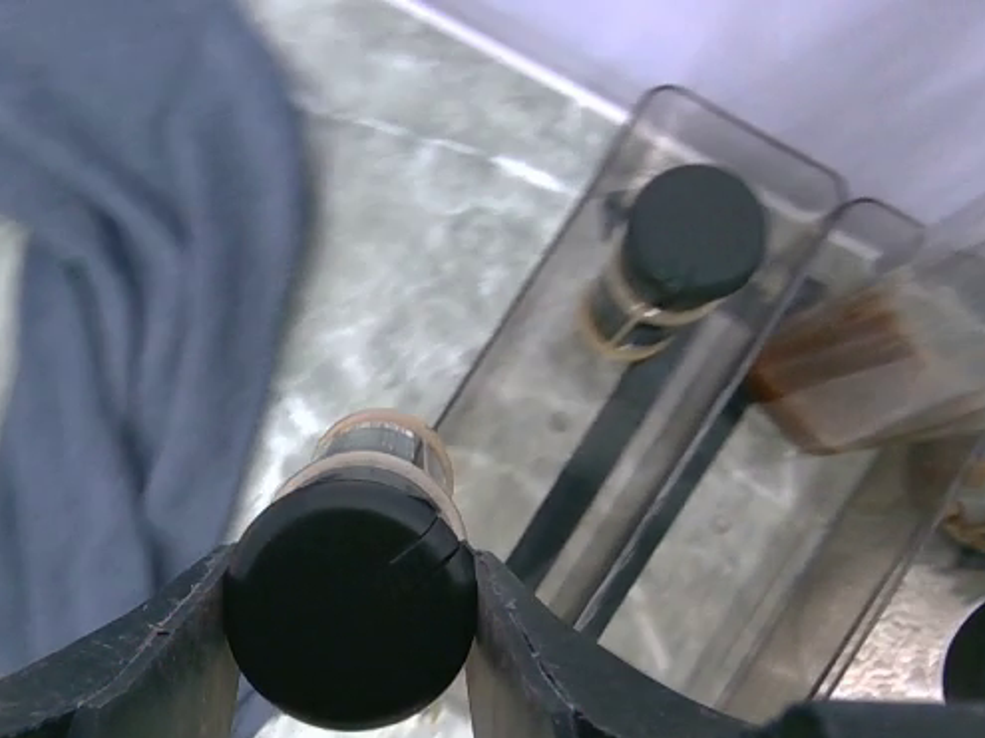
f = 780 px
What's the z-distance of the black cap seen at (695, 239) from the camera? 0.224 m.
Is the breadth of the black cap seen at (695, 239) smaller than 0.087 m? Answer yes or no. Yes.
